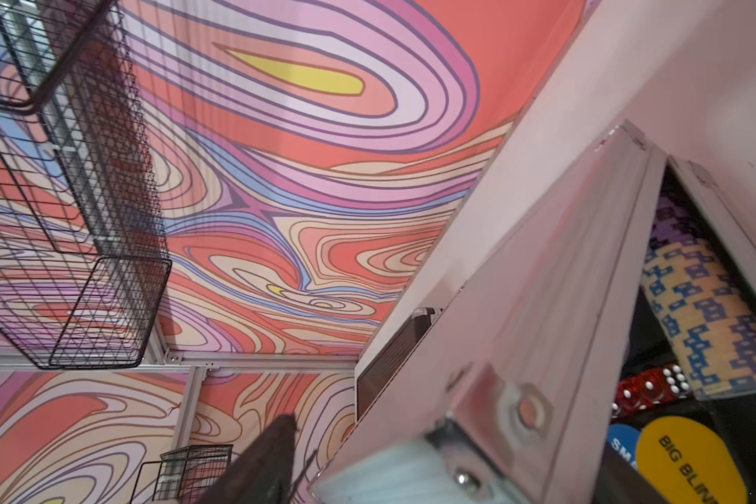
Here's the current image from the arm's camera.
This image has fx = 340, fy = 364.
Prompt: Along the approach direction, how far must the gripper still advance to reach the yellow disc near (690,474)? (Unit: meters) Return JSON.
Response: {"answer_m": 0.056}

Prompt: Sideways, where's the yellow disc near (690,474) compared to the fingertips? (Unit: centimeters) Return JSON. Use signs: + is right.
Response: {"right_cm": 14.7}

